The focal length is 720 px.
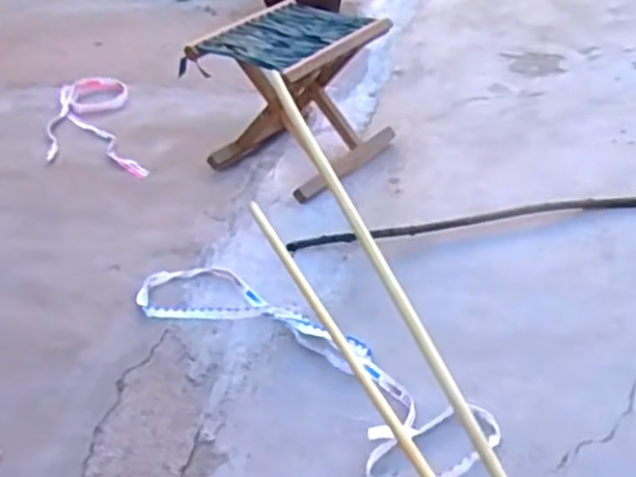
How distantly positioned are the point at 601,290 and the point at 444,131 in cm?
53.0

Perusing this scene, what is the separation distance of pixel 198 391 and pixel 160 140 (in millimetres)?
761

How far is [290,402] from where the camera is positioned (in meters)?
1.003

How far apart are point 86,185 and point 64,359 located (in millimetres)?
477

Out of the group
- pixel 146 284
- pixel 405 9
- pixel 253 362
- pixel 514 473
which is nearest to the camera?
pixel 514 473

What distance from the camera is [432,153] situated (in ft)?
4.732

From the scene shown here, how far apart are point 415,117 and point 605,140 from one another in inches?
15.32

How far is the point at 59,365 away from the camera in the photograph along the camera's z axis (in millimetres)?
1102

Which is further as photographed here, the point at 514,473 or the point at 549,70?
the point at 549,70

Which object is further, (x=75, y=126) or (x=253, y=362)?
(x=75, y=126)

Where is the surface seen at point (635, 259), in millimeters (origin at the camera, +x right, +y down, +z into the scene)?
(511, 33, 1147)

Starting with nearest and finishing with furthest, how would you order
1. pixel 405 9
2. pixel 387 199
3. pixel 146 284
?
pixel 146 284 < pixel 387 199 < pixel 405 9

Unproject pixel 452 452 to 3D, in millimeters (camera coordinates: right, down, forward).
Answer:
(169, 269, 896)

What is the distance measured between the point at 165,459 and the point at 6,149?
0.937 m

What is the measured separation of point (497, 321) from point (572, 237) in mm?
259

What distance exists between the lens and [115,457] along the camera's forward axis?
0.948m

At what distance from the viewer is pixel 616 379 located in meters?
0.959

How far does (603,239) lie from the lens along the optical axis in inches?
46.90

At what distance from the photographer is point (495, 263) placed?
1.153 metres

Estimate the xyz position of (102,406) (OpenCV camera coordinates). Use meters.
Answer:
(-0.302, 0.237, 1.017)

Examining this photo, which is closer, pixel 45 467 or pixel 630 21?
pixel 45 467

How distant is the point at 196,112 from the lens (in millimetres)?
1691

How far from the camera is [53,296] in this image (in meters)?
1.243
